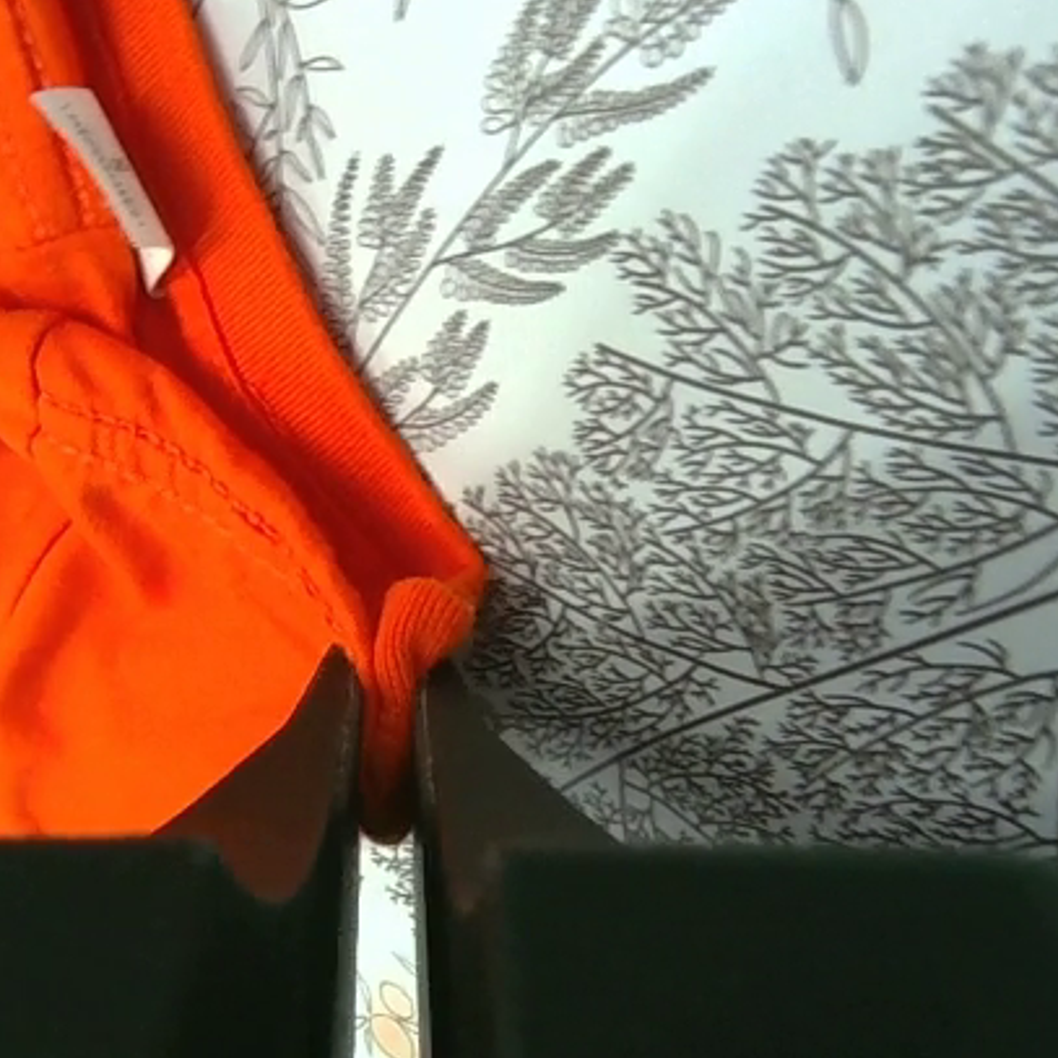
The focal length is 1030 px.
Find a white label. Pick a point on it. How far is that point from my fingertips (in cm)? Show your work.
Where the fingertips would meet: at (391, 665), depth ~ 14.9 cm
White label: at (74, 113), depth ~ 14.4 cm
Forward = object depth - fingertip depth = 14.4 - 14.9 = -0.5 cm
Right of the fingertips ~ -4.5 cm
Down from the fingertips ~ -7.9 cm
Total distance = sqrt(forward**2 + right**2 + down**2) = sqrt((-0.5)**2 + (-4.5)**2 + (-7.9)**2) = 9.1 cm
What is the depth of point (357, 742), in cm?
11.2
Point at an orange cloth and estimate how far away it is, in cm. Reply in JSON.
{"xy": [32, 529], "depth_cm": 19.1}
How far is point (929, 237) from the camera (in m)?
0.092
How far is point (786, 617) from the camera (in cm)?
11.3
